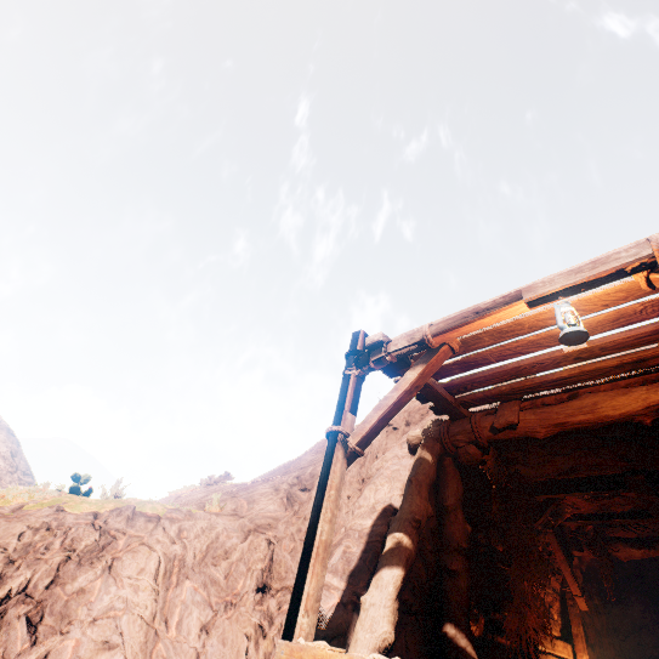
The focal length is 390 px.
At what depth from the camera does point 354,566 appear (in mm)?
4981

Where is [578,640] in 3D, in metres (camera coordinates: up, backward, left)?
(-6.14, -7.61, -4.89)

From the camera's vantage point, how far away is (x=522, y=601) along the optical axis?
6186 mm

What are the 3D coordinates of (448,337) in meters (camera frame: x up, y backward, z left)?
(-0.11, -4.60, -1.40)

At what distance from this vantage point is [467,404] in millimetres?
6227

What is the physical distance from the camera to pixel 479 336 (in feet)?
16.4

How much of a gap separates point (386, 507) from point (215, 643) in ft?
9.01

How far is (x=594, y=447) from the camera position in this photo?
6178 millimetres

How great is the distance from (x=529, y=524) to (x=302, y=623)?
4.85 metres

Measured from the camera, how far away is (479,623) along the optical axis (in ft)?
20.6

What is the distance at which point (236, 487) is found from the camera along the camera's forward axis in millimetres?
9821

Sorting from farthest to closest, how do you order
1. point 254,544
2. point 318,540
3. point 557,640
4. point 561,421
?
point 557,640 > point 254,544 > point 561,421 > point 318,540

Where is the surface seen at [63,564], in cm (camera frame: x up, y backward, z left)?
(-273, -440, 307)

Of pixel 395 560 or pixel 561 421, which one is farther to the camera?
pixel 561 421

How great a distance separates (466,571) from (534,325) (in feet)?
11.6

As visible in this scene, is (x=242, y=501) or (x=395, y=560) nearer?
(x=395, y=560)

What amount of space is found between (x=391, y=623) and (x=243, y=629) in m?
2.02

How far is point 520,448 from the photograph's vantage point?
653 cm

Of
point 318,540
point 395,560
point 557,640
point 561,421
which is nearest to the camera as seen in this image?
point 318,540

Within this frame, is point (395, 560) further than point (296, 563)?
No

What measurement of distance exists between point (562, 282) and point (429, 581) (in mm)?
4326

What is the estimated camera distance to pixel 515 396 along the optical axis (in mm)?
5836

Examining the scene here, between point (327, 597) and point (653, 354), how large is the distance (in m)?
4.94
